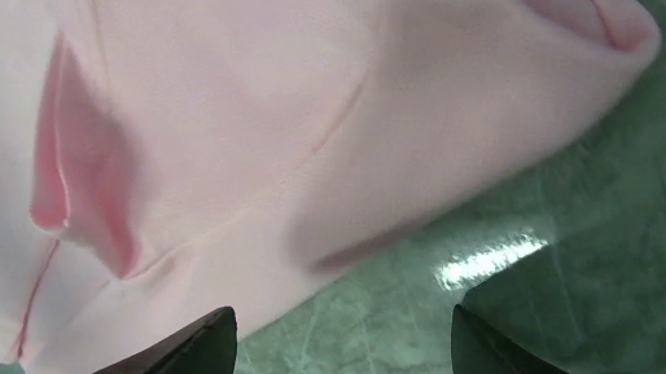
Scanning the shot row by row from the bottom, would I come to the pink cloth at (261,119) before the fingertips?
no
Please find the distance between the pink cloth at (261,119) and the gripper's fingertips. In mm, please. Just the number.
65
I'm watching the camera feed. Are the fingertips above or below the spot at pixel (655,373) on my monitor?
above
